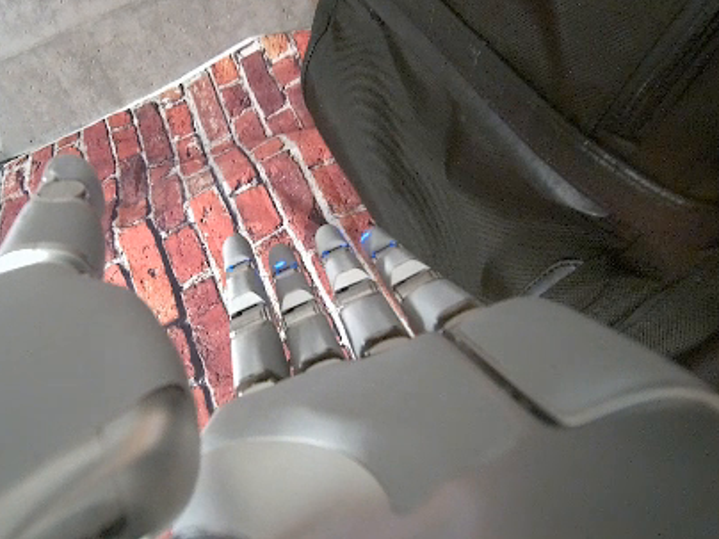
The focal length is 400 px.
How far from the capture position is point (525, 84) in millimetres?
200

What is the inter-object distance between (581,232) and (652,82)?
6.5cm

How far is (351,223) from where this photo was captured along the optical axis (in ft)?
2.127

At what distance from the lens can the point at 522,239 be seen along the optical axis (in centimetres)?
24.1

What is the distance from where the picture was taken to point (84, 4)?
707 mm

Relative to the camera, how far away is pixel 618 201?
0.187 meters

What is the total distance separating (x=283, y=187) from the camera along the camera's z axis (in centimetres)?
65.8

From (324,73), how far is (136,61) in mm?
759

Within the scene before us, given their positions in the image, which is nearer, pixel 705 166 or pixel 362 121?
pixel 705 166

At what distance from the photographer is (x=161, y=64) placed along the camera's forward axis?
0.857m

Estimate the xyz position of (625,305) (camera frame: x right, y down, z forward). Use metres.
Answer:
(0.117, 0.015, 0.217)

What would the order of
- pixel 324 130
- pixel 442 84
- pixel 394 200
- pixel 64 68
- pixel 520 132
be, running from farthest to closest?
pixel 64 68, pixel 324 130, pixel 394 200, pixel 442 84, pixel 520 132

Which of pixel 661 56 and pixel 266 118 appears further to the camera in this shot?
pixel 266 118

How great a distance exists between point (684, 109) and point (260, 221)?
547mm

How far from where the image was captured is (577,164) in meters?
0.191

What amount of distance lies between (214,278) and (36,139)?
677mm

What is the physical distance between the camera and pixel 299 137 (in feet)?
2.318

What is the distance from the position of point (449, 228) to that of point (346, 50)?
0.147 meters

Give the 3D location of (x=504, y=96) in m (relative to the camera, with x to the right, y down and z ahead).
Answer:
(0.065, -0.075, 0.209)

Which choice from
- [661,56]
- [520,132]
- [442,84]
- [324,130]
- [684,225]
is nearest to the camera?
[661,56]

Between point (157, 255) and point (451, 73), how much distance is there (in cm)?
54.3

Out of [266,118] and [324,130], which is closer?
[324,130]

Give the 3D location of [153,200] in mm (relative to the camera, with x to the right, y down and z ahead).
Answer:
(-385, -121, 678)
